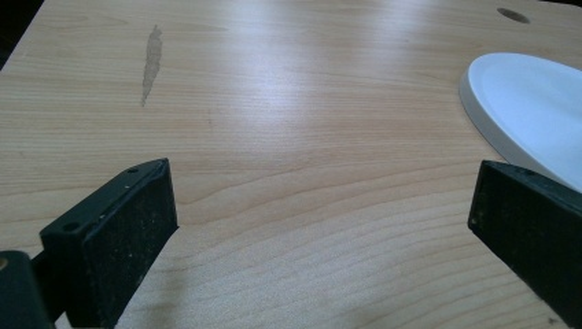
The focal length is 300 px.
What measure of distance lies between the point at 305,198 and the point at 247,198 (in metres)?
0.027

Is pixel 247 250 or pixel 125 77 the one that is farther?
pixel 125 77

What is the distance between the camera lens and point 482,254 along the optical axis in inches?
5.53

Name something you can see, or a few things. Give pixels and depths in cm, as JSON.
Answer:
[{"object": "grain scar", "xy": [151, 63], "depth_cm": 18.9}]

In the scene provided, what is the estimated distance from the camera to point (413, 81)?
0.239 m

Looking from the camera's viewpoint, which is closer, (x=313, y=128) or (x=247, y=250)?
(x=247, y=250)

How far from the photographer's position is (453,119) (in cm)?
21.3

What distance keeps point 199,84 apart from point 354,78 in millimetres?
113

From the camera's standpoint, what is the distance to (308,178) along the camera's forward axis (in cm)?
15.1

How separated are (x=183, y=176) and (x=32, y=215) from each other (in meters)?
0.057

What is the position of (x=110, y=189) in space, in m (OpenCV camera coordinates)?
(-0.042, 0.006, 0.070)

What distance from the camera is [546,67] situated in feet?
0.912

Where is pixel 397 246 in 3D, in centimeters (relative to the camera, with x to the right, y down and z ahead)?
(4.8, 3.7, 13.5)

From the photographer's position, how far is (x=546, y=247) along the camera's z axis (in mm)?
65

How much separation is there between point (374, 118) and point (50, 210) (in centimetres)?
17.6

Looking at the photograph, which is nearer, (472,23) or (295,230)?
(295,230)

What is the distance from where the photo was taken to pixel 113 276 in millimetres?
62

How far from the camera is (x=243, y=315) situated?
0.105 m
